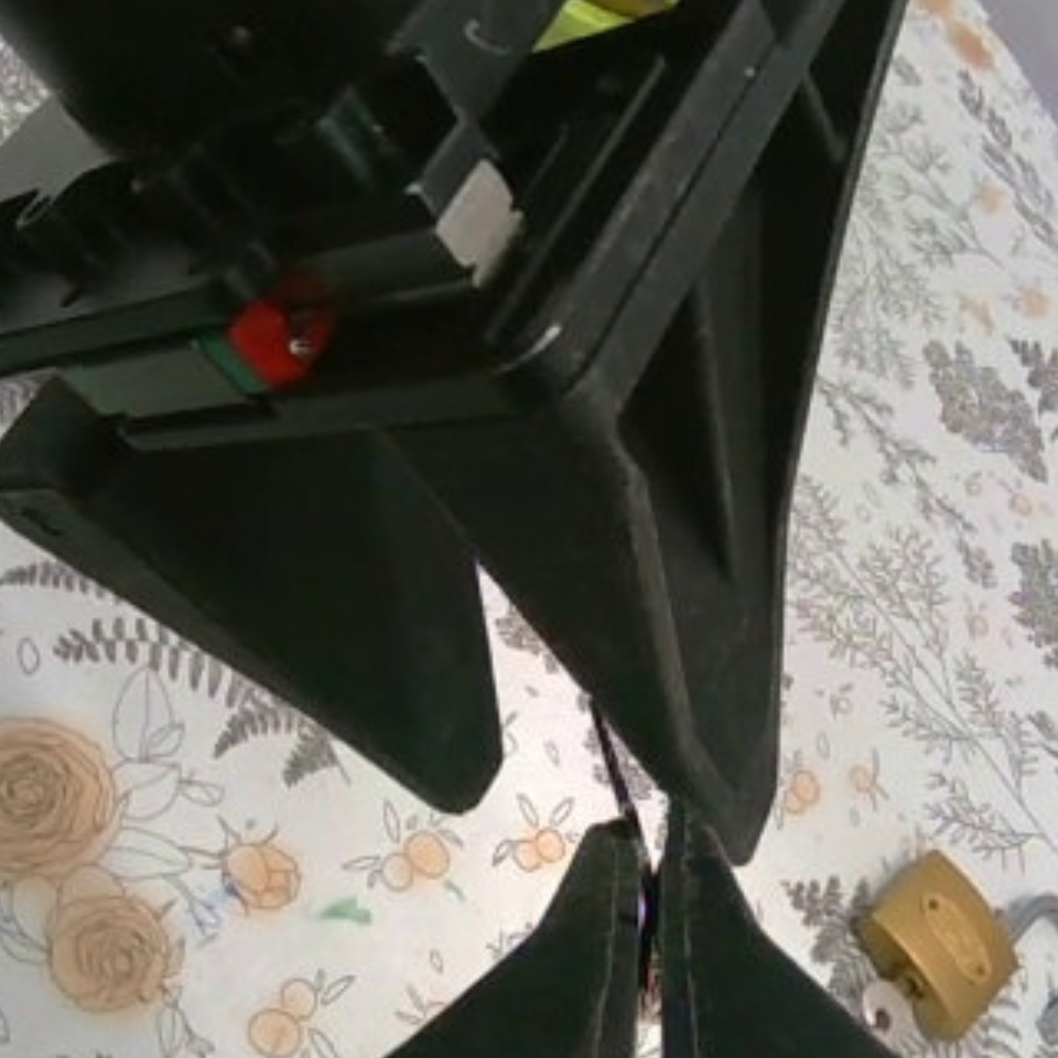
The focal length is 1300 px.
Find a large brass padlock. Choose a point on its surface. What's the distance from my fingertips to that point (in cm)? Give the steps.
Where the fingertips would meet: pixel (653, 853), depth ≈ 14.9 cm
Large brass padlock: pixel (934, 934), depth ≈ 40.4 cm
Forward = object depth - fingertip depth = 40.4 - 14.9 = 25.5 cm
Right of the fingertips ≈ 8.5 cm
Down from the fingertips ≈ 5.8 cm
Straight-line distance = √(forward² + right² + down²) = √(25.5² + 8.5² + 5.8²) = 27.5 cm
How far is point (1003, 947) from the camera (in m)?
0.418
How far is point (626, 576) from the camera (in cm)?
11.9
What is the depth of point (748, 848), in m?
0.169
